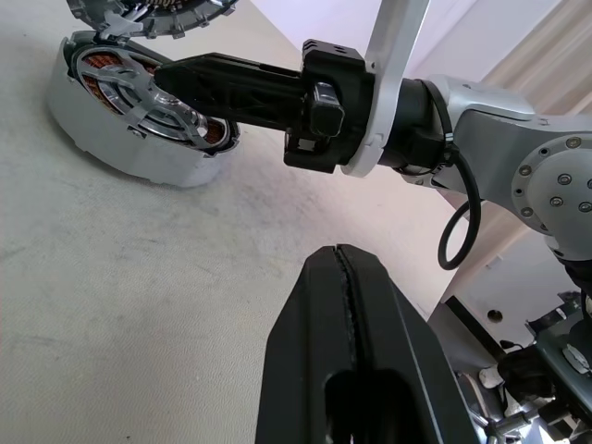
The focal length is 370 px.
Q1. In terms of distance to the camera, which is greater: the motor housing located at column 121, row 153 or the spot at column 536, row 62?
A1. spot at column 536, row 62

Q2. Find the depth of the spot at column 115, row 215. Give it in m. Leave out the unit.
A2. 0.186

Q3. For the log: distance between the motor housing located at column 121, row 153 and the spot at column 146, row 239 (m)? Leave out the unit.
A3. 0.049

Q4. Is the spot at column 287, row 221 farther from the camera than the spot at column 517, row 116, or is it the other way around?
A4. spot at column 287, row 221

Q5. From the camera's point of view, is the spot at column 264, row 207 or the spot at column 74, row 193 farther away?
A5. spot at column 264, row 207

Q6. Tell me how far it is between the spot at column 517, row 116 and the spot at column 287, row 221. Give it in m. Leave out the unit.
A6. 0.163

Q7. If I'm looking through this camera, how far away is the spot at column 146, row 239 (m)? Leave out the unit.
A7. 0.190

